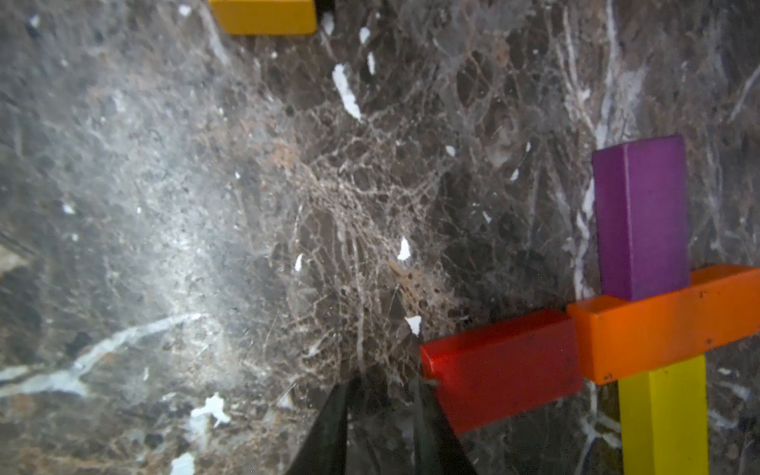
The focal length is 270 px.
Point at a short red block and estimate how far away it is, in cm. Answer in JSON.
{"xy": [499, 371], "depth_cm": 9.9}
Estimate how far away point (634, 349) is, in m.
0.109
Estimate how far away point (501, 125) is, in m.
0.108
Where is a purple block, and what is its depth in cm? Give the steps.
Position in the image: (642, 218)
Edge pixels: (638, 140), (647, 297)
Size in pixels = √((647 - 638)² + (297 - 140)²) = 157 px
True size ≈ 5.9 cm
Distance = focal length · true size / size in pixels = 270 · 5.9 / 157 = 10.1 cm
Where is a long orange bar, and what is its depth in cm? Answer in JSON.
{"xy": [665, 325], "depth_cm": 11.1}
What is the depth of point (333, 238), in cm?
10.0
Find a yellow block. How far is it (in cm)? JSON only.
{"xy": [662, 414], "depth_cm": 11.5}
